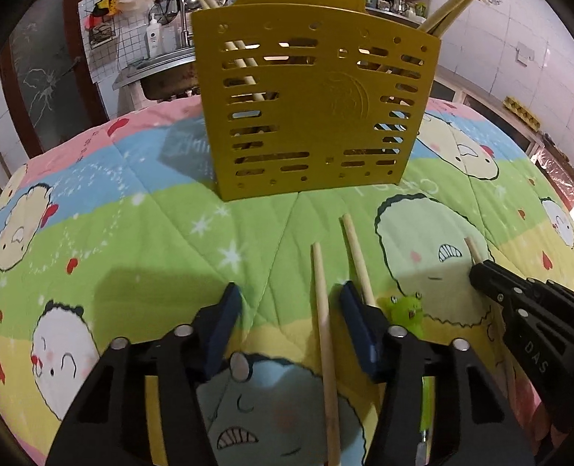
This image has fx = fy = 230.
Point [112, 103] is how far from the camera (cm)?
About 89 cm.
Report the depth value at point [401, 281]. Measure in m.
About 0.12 m.
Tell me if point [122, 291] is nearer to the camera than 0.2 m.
Yes.
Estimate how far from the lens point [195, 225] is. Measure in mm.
About 144 mm.
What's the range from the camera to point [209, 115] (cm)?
About 11 cm.
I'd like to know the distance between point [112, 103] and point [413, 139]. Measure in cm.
About 152 cm.
